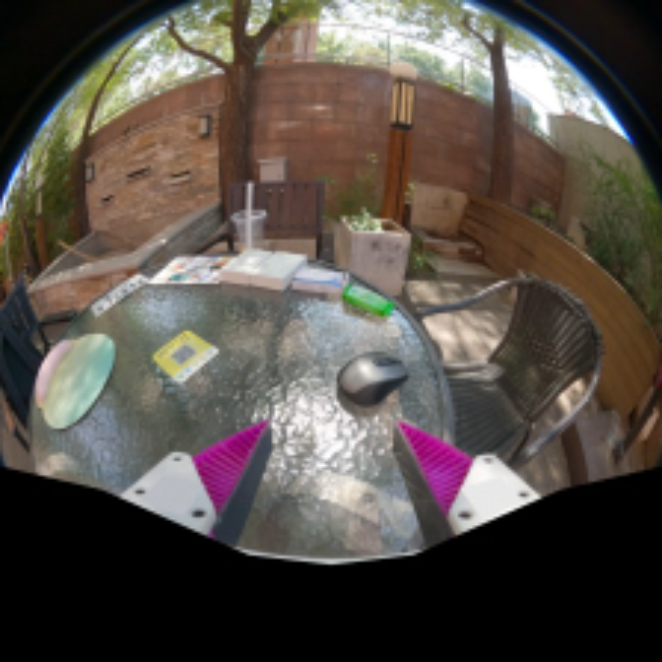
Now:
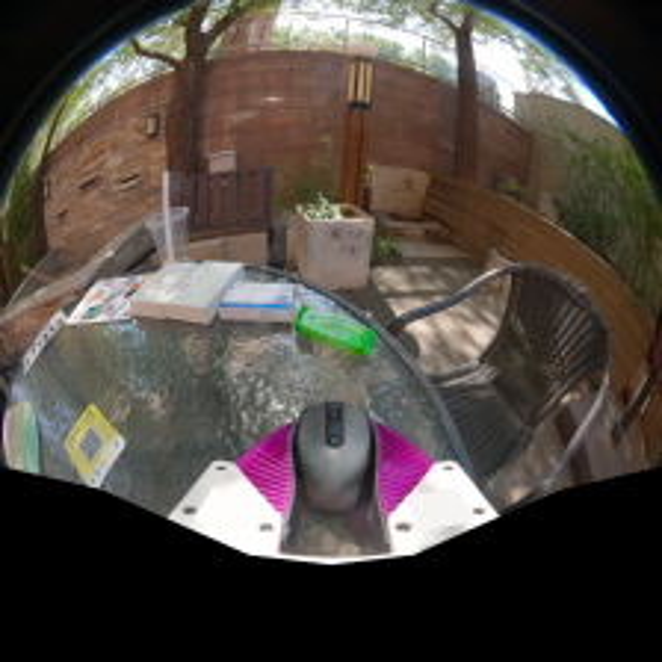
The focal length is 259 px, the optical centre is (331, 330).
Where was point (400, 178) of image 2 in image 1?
[439, 197]
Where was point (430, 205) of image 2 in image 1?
[466, 225]
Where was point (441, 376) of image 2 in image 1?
[453, 369]
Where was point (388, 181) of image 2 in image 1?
[428, 199]
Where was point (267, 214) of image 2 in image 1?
[318, 222]
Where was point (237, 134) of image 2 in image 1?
[287, 143]
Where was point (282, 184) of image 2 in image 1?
[328, 195]
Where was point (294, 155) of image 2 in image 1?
[340, 167]
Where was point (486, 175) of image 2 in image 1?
[520, 198]
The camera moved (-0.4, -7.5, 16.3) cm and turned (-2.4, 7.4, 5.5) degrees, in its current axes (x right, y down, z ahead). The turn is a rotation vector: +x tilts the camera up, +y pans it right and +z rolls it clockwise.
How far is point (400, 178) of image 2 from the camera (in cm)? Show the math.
Match in image 1: (439, 197)
Lens distortion: too large to triangulate
Estimated depth ≈ 281.2 cm
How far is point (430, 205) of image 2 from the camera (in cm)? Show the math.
Match in image 1: (466, 225)
Lens distortion: too large to triangulate
Estimated depth ≈ 299.5 cm
